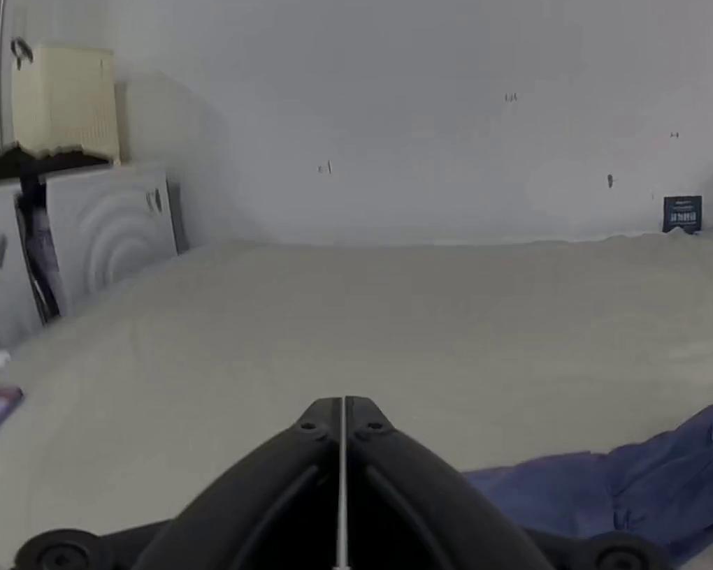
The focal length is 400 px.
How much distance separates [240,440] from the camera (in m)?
0.435

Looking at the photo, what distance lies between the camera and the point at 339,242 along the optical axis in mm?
1421

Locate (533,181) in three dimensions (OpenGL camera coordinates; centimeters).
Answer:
(59.3, 33.2, -121.0)

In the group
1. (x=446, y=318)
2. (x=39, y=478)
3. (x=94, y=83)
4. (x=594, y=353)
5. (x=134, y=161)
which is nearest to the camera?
(x=39, y=478)

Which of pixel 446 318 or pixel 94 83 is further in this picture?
pixel 94 83

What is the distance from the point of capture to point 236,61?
4.186 feet

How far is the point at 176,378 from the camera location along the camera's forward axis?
555mm

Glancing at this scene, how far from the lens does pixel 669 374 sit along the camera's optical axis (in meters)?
0.436

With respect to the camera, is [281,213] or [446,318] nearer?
[446,318]

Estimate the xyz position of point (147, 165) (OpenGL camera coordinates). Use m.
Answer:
(-0.745, 0.405, -1.235)

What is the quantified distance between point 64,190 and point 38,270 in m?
0.243

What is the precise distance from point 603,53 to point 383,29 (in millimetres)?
769

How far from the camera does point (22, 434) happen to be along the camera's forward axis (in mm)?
397

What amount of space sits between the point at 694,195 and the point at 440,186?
975mm

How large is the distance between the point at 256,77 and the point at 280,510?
4.906 feet

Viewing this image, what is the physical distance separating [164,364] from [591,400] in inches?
24.49

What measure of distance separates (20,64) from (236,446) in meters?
1.528

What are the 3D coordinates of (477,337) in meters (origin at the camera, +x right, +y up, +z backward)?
(0.195, -0.087, -0.622)

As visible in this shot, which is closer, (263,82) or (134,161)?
(263,82)

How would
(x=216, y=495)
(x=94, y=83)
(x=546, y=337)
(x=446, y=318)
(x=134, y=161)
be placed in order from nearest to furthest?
(x=216, y=495) → (x=546, y=337) → (x=446, y=318) → (x=94, y=83) → (x=134, y=161)

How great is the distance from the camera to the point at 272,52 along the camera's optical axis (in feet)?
4.067

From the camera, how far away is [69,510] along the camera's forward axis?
30.6 cm

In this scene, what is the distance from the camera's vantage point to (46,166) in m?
0.867
